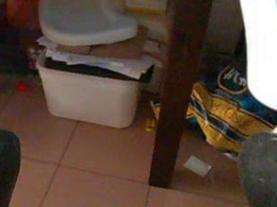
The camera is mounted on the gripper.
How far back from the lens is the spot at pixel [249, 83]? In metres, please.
approximately 0.246 m

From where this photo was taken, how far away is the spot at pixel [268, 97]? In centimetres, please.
approximately 22.1 cm

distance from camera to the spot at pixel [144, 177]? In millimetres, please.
approximately 995 mm

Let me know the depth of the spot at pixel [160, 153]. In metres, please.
approximately 0.894 m

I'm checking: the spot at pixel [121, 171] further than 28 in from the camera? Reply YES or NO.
YES

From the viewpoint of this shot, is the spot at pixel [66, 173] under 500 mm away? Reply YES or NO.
NO

